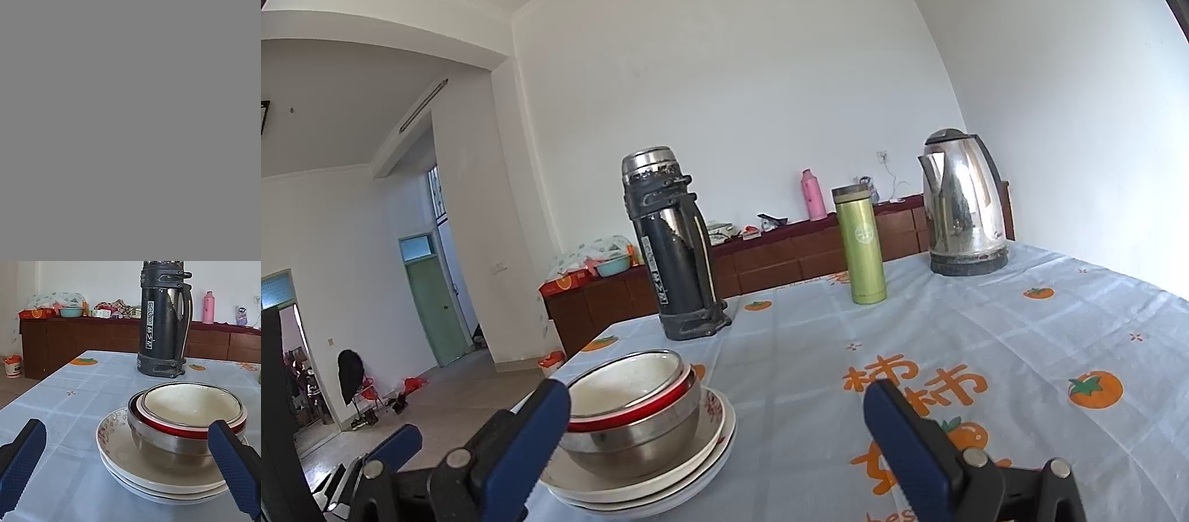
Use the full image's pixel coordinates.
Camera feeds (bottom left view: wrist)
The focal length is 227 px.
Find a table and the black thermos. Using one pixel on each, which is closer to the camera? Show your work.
Table: at (87, 518), depth ≈ 17.4 cm
Black thermos: at (164, 312), depth ≈ 53.2 cm
Comparison: 17.4 < 53.2
Closer to the camera: table
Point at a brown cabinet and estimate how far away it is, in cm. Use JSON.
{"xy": [87, 338], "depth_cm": 243.4}
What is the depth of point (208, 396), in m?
0.249
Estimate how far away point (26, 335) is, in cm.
258.4
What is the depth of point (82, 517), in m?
0.174
